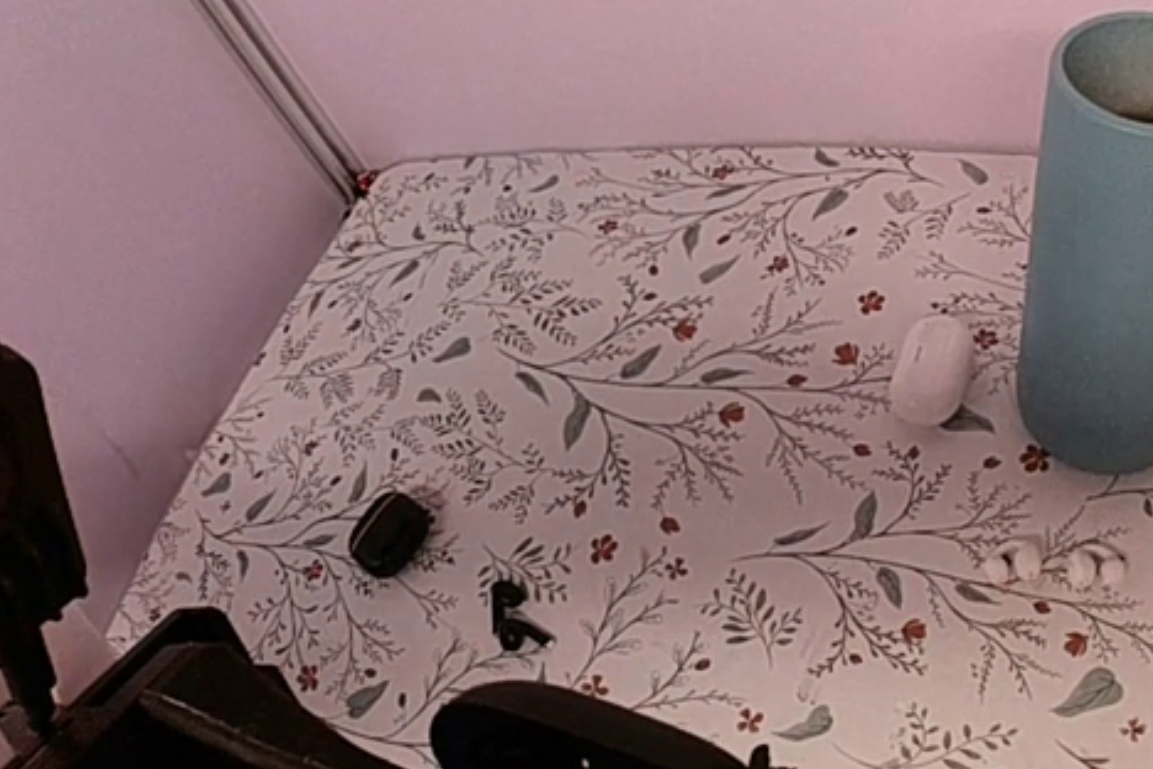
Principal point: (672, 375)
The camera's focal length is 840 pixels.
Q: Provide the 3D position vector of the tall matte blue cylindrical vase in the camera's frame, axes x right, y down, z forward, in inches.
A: (6.3, -1.9, 10.1)
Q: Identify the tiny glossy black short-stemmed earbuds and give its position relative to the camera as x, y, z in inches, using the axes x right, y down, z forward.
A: (-3.4, 5.2, 17.6)
